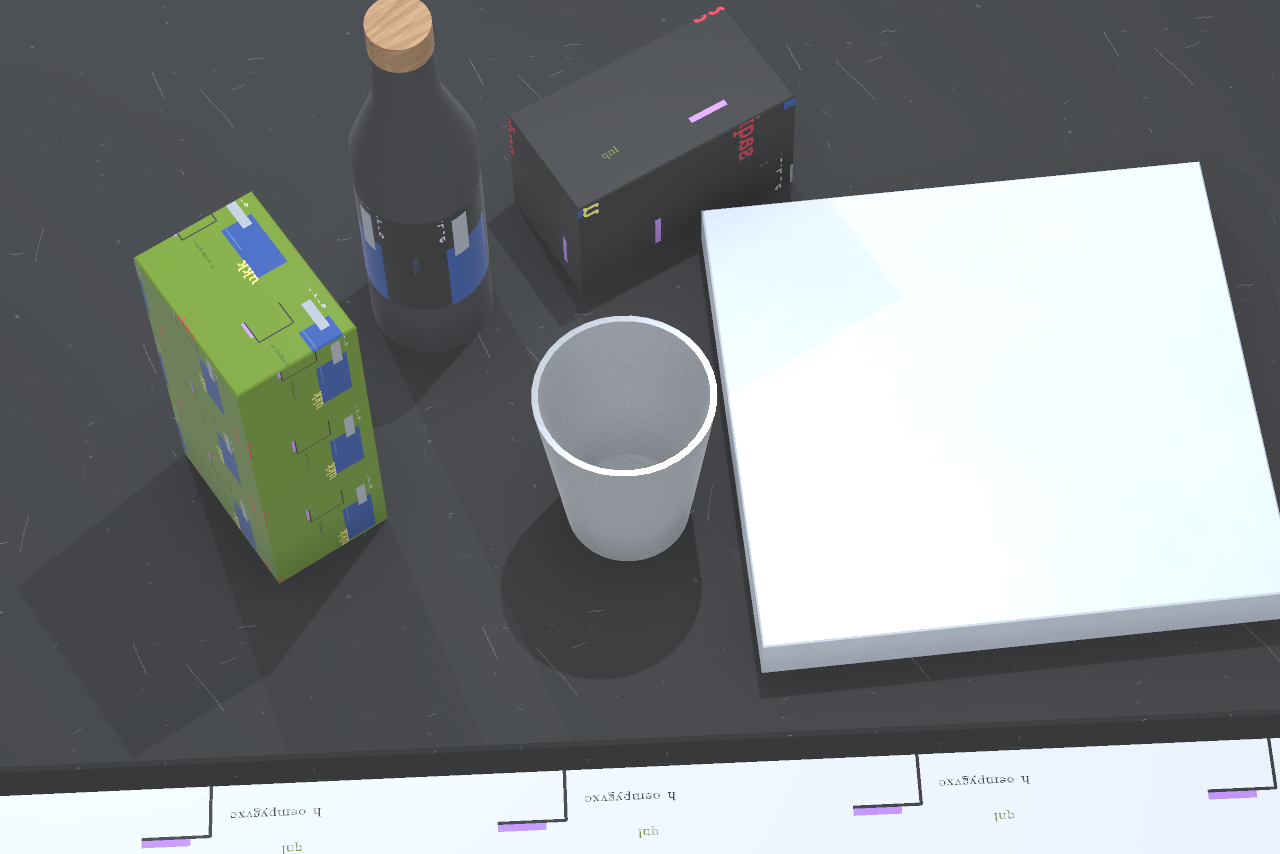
Looking at the picture, what's the actual width of the cup @ column 625, row 423? Roughly 0.3 ft.
What's the z-distance of the bottle @ column 418, row 190 from the camera? Roughly 5.2 ft.
What is the Euclidean distance between the cup @ column 625, row 423 and the box @ column 265, row 385? Roughly 0.7 ft.
